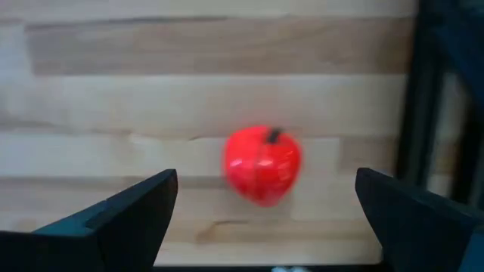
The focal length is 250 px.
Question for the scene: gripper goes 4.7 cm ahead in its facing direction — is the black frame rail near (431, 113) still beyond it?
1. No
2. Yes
2
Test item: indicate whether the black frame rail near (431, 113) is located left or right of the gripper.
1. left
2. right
2
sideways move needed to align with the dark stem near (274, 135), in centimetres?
1.0 cm to the right
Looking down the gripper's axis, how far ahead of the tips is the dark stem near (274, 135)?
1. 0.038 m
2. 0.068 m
2
